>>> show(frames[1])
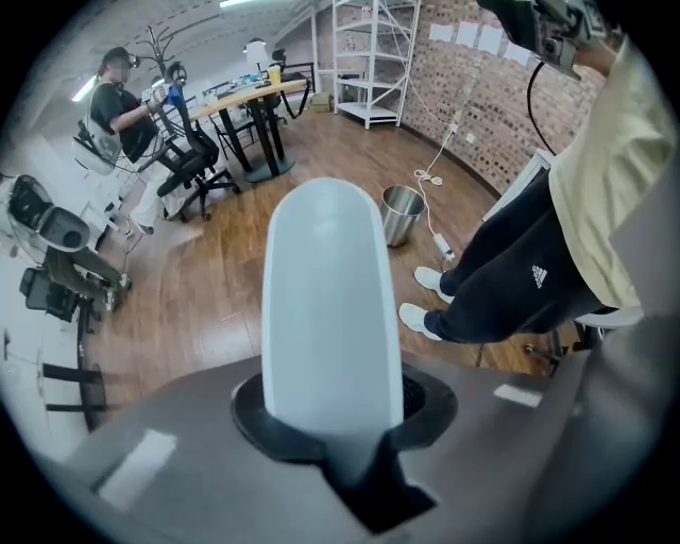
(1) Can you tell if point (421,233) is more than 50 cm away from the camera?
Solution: yes
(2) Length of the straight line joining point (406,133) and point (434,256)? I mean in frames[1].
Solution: Roughly 203 cm in a straight line.
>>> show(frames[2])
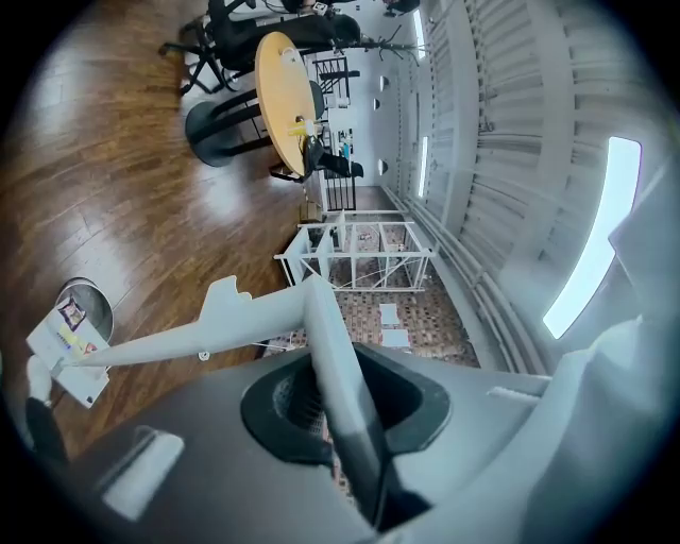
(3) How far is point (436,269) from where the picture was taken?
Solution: That's 240 cm.
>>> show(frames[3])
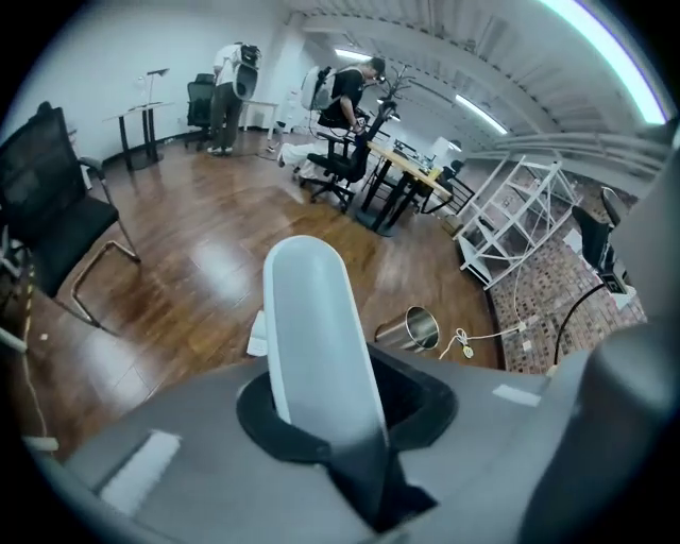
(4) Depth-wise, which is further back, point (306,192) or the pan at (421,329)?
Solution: Point (306,192).
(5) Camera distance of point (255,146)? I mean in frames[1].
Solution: Depth: 159 cm.
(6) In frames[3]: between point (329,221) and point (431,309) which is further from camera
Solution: Point (329,221) is the more distant one.
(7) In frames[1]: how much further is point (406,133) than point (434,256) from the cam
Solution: Point (406,133) sits 84 cm further back.
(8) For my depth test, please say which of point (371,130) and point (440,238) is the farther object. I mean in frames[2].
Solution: Point (371,130) is deeper.
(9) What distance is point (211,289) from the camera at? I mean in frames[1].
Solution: Around 83 cm.
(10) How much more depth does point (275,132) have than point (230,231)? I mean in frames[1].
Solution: 20 cm.
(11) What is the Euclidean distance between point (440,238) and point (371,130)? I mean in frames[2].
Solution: It comes to 407 cm.
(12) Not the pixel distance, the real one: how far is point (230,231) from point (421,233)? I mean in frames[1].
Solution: My estimate is 136 cm.
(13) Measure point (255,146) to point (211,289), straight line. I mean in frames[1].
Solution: About 186 cm, straight-line.
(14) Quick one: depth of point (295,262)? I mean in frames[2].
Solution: Roughly 220 cm from the viewpoint.
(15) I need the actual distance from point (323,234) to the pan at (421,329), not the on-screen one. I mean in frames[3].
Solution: About 101 cm, straight-line.
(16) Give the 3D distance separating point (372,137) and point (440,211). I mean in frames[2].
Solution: My estimate is 320 cm.
